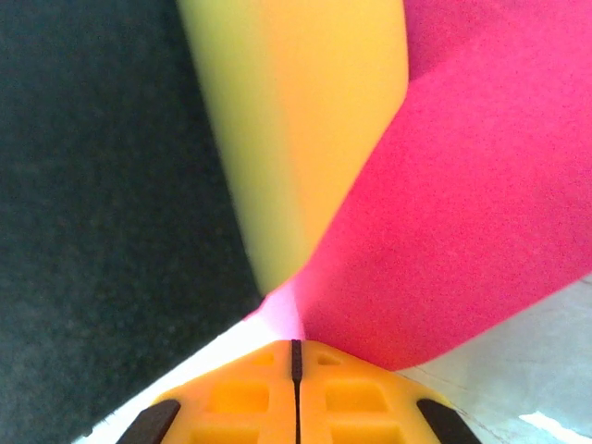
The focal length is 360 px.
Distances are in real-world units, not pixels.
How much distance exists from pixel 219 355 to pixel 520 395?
9.0cm

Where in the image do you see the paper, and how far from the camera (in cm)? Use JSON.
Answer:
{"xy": [481, 231], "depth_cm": 5.8}

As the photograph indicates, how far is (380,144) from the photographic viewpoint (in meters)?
0.06

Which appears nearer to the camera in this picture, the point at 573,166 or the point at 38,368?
the point at 38,368

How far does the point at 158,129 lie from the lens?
2.4cm

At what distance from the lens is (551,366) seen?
60 mm

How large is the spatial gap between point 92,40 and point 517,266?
0.06 m

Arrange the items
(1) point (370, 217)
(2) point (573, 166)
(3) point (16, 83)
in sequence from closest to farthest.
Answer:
(3) point (16, 83), (2) point (573, 166), (1) point (370, 217)

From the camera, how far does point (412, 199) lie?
62mm

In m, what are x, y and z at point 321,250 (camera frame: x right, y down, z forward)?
(0.007, 0.006, 0.080)

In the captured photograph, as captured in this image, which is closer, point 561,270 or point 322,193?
point 322,193

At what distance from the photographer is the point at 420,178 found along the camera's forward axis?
0.06 metres

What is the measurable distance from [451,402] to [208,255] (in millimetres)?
71

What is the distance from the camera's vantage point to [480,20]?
0.05 metres

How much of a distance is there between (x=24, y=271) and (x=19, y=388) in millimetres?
10

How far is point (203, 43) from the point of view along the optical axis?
23 millimetres

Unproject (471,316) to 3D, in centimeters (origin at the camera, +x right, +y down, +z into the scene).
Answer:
(3.2, 1.7, 6.4)

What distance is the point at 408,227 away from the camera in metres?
0.07
